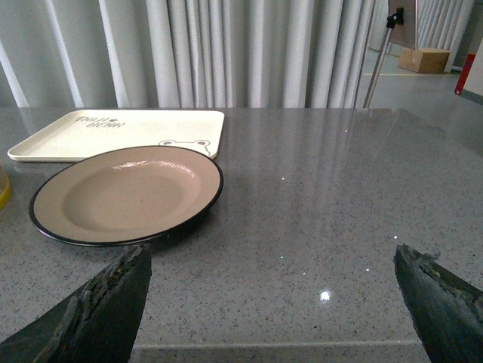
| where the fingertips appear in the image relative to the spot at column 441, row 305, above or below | above |
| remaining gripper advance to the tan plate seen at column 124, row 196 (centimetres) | 26 |
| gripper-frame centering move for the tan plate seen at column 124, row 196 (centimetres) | 16 left / 14 down |
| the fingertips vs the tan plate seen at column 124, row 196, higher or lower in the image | lower |
